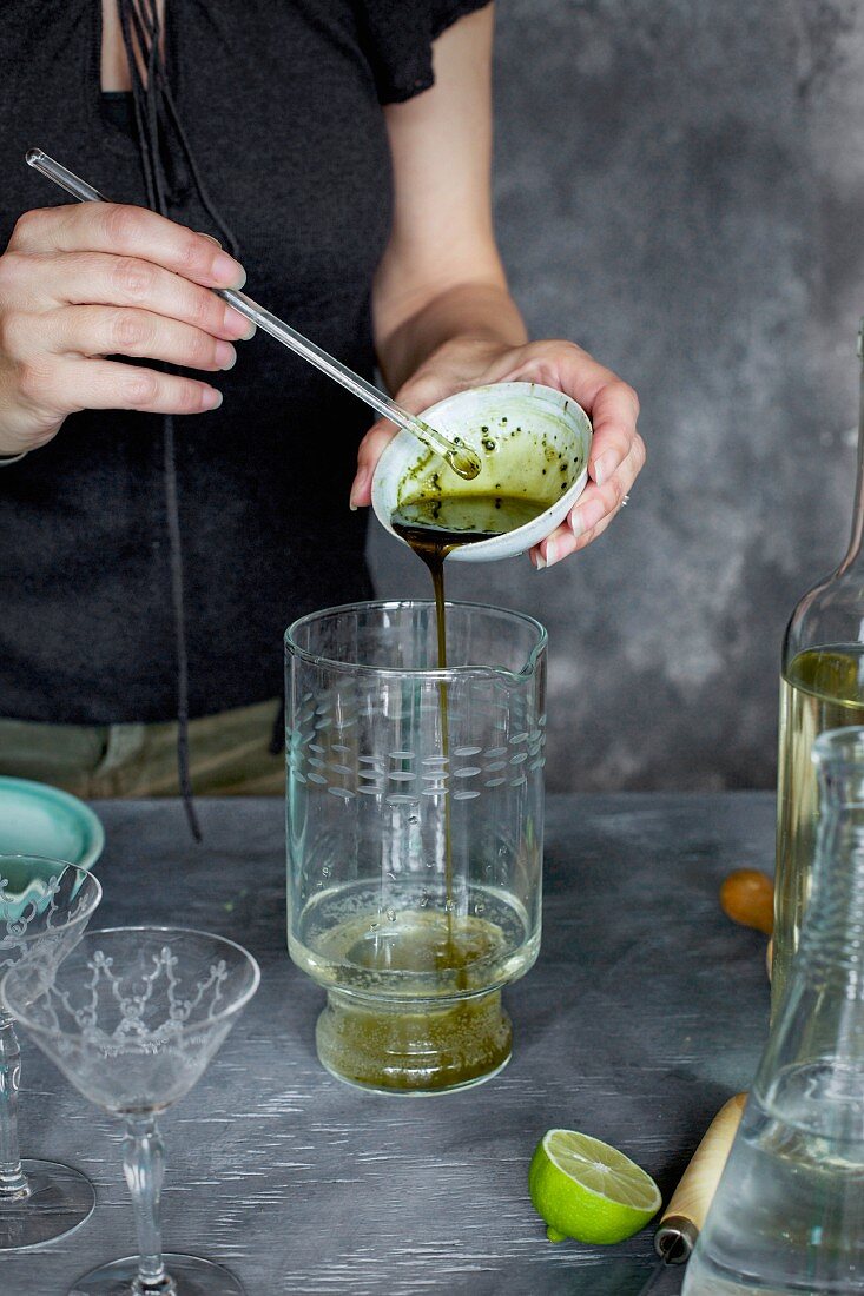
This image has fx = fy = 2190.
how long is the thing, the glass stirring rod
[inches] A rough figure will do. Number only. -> 8
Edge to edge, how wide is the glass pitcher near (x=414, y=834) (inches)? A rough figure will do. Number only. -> 4
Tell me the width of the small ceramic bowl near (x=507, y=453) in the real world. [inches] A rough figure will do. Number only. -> 4
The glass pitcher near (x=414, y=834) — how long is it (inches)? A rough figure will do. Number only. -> 7
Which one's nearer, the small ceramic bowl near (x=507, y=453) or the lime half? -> lime half
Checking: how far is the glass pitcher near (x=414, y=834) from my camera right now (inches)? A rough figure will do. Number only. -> 31
